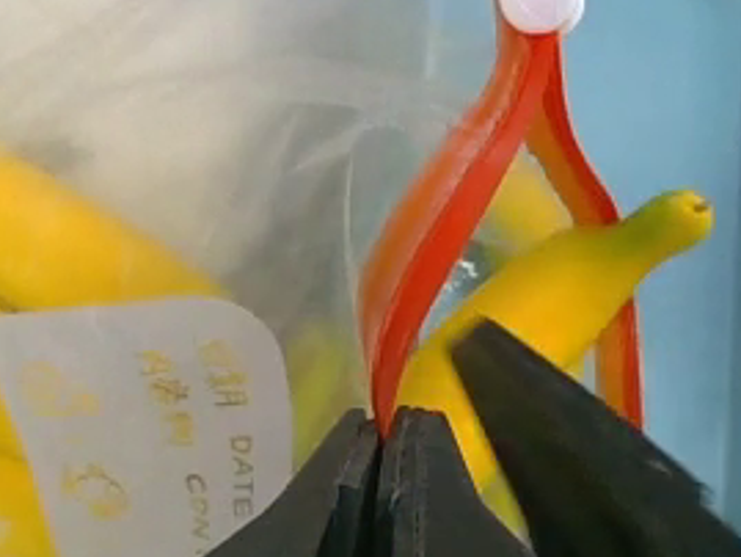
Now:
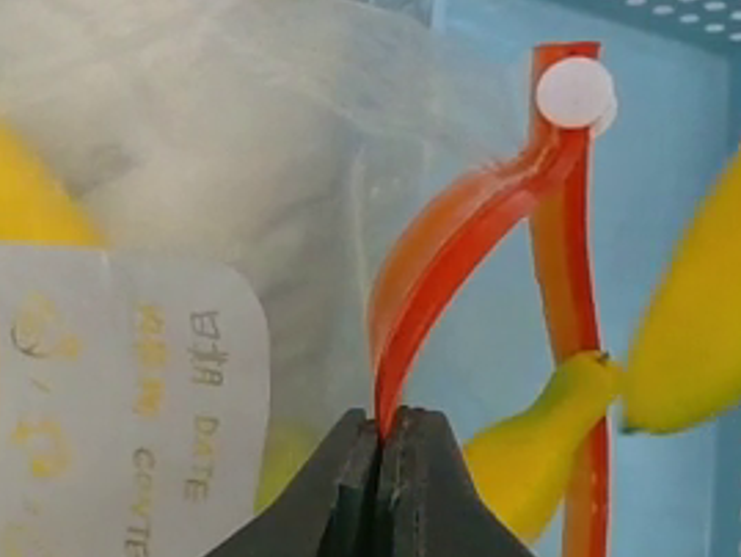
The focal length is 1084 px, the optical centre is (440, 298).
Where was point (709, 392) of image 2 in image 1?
moved
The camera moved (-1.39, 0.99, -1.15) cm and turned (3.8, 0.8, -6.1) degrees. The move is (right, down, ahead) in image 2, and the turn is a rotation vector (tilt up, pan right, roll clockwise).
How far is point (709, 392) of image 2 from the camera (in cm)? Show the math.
Match in image 1: it moved, so can't triangulate
Depth ≈ 20.0 cm
